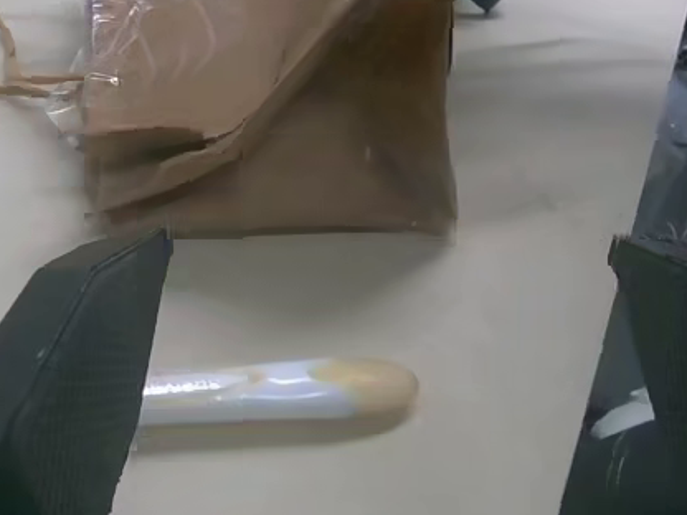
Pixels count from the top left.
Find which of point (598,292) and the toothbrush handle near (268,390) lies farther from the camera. Point (598,292) sits farther back.
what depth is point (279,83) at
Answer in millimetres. It's about 185mm away.
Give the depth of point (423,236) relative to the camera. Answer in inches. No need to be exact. The depth is 9in.
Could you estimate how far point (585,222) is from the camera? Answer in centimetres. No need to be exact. 25cm or so.
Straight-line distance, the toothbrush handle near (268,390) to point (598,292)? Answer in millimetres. Around 127mm.
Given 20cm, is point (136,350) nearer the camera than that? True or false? true
